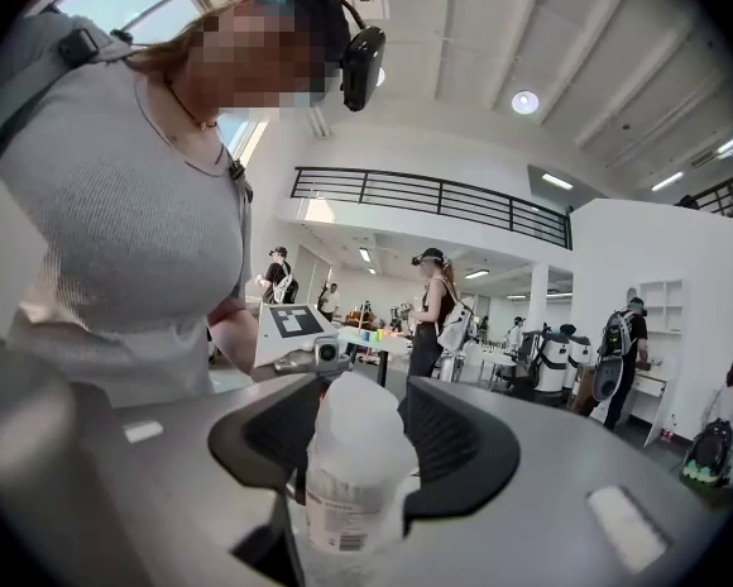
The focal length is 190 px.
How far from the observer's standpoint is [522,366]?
6.454ft

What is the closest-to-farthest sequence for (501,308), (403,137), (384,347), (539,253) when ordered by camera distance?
(384,347) → (539,253) → (403,137) → (501,308)

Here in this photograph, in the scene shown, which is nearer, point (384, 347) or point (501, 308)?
point (384, 347)

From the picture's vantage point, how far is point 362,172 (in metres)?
3.42

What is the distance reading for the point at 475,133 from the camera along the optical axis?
318.7 cm

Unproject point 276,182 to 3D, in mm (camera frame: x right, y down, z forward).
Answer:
(-1797, -2177, 3221)

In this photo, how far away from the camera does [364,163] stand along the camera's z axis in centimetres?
347.1

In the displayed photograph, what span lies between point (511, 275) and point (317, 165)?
553.6 centimetres

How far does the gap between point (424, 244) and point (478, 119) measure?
350.2 centimetres

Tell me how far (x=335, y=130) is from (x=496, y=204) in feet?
12.92

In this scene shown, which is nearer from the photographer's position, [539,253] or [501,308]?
[539,253]

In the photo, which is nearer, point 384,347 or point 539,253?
point 384,347

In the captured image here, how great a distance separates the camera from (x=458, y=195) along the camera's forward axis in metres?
3.21

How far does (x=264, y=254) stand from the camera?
11.362 ft

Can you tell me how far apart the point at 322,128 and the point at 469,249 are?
420.2cm

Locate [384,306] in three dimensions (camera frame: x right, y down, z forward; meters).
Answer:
(0.563, 0.410, 5.826)

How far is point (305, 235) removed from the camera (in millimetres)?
4855

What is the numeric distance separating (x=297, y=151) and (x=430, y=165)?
2.95 meters

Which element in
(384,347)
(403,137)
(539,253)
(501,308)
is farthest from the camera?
(501,308)

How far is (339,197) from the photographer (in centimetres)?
348.9

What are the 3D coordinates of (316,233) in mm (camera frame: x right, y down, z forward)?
(-1324, -1585, 4805)

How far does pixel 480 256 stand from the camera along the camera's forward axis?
376.8cm

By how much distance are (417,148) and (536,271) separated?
3465mm
